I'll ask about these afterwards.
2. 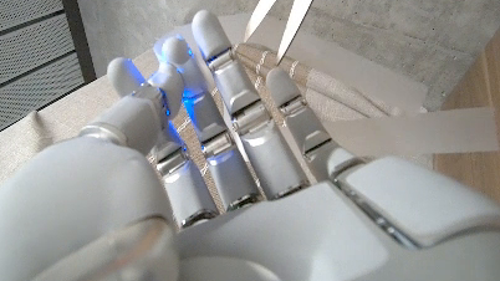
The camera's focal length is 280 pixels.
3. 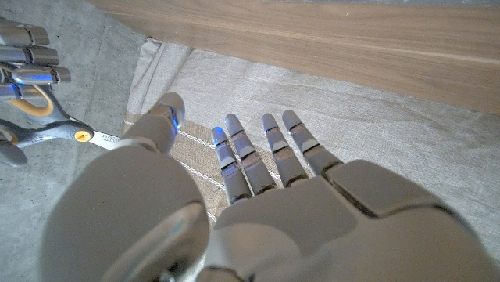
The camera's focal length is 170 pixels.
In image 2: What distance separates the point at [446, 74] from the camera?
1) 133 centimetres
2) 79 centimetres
2
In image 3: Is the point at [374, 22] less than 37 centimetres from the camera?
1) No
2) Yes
2
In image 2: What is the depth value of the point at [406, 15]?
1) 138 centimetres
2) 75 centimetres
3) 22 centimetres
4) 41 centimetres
2
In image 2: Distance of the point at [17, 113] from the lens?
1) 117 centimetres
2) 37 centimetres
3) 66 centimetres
1
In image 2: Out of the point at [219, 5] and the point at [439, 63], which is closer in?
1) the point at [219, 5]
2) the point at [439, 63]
2
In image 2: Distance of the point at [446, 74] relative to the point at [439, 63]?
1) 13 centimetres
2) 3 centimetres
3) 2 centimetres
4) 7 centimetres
2
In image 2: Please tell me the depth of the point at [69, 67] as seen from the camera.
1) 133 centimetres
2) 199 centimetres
1
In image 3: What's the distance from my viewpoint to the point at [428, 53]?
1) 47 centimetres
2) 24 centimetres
2
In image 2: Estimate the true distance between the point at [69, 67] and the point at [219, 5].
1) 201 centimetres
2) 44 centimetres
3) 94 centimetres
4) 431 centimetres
3
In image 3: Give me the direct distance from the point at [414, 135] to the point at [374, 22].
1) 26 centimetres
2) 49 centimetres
1
